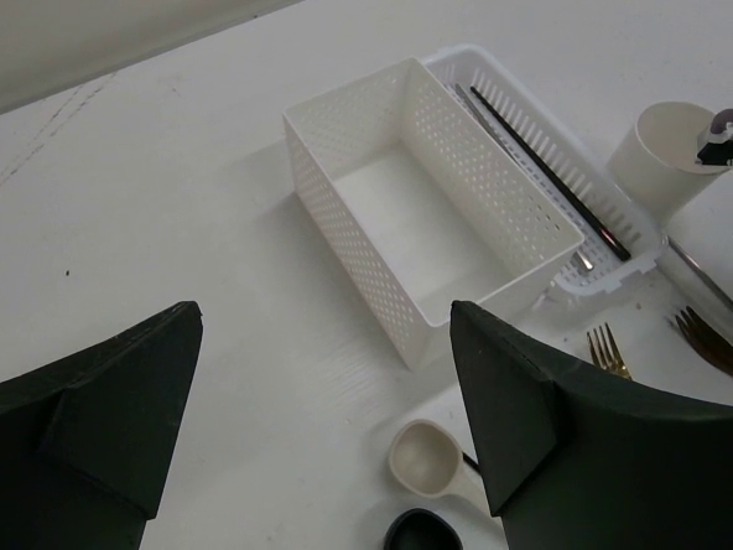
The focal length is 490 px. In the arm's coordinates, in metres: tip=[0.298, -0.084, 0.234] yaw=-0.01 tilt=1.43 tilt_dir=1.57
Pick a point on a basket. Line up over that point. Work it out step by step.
Basket: pixel (429, 214)
Spot straight below the gripper: (341, 444)
Offset right in the image ~ 0.077 m
Offset up in the image ~ 0.190 m
Image right, in the arm's axes = (cos(yaw), sin(yaw)) = (cos(-0.01), sin(-0.01)) = (1.000, -0.010)
Image up, in the arm's axes = (-sin(yaw), cos(yaw)) = (0.010, 1.000)
Move = offset right * image right + offset up * image up = 0.077 * (1.000, -0.010) + 0.190 * (0.010, 1.000) = (0.079, 0.189) m
Goal = tip + move = (0.298, -0.084) + (0.079, 0.189) = (0.377, 0.105) m
Distance to move = sqrt(0.079**2 + 0.189**2) = 0.205 m
Lined up before the move (within 0.02 m)? 0.205 >= 0.02, so no
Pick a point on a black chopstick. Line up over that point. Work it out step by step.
Black chopstick: pixel (593, 222)
Spot straight below the gripper: (341, 444)
Offset right in the image ~ 0.217 m
Offset up in the image ~ 0.176 m
Image right, in the arm's axes = (cos(yaw), sin(yaw)) = (cos(-0.01), sin(-0.01)) = (1.000, -0.010)
Image up, in the arm's axes = (-sin(yaw), cos(yaw)) = (0.010, 1.000)
Move = offset right * image right + offset up * image up = 0.217 * (1.000, -0.010) + 0.176 * (0.010, 1.000) = (0.219, 0.174) m
Goal = tip + move = (0.298, -0.084) + (0.219, 0.174) = (0.517, 0.090) m
Distance to move = sqrt(0.219**2 + 0.174**2) = 0.280 m
Lined up before the move (within 0.02 m)? 0.280 >= 0.02, so no
